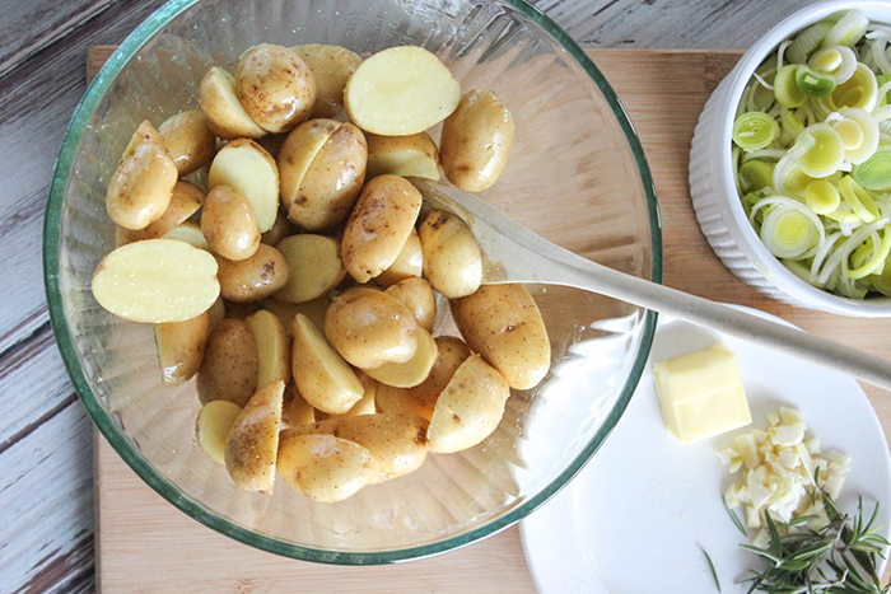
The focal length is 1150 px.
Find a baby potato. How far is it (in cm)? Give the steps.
Pixel: (157, 281)
Edges: (92, 283), (217, 281)
Span in the image = sqrt((217 - 92)**2 + (283 - 281)**2) = 125 px
True span ~ 5.1 cm
Distance = focal length * true span / span in the image = 1150 * 5.1 / 125 = 46.9 cm
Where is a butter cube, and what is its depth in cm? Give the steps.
Pixel: (701, 394)
Edges: (686, 355), (741, 450)
Span in the image = sqrt((741 - 686)**2 + (450 - 355)**2) = 110 px
True span ~ 5.7 cm
Distance = focal length * true span / span in the image = 1150 * 5.7 / 110 = 59.6 cm
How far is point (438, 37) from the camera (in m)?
0.542
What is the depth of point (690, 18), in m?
0.639
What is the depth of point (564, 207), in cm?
54.5
